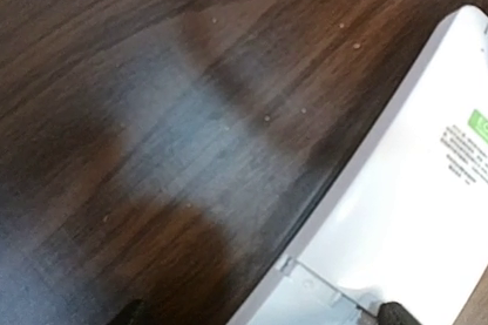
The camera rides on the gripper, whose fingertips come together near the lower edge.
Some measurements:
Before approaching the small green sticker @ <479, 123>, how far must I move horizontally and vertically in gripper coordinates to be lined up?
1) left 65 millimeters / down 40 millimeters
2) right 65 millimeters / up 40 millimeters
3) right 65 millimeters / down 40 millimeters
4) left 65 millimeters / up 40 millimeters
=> 2) right 65 millimeters / up 40 millimeters
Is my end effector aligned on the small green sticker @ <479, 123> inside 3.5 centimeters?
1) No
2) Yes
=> 1) No
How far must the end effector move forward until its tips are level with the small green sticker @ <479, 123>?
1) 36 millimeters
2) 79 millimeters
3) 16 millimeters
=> 1) 36 millimeters
